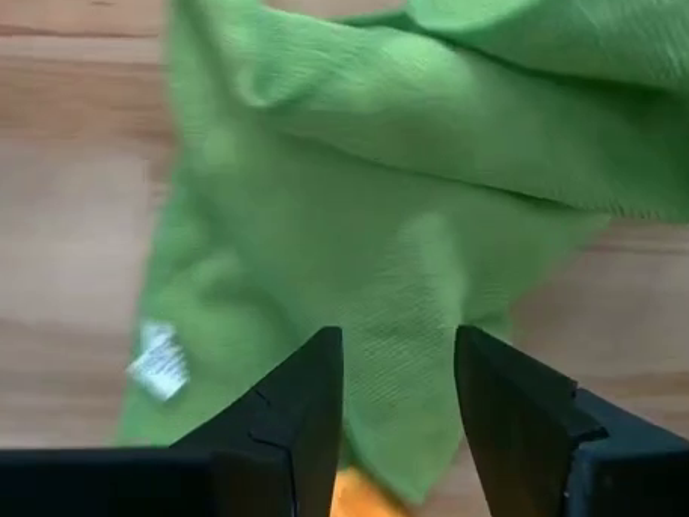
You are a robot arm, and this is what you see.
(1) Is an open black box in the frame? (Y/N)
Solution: N
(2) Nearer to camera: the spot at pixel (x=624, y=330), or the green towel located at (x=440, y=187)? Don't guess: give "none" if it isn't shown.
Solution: the green towel located at (x=440, y=187)
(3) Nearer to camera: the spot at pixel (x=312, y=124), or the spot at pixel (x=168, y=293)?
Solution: the spot at pixel (x=312, y=124)
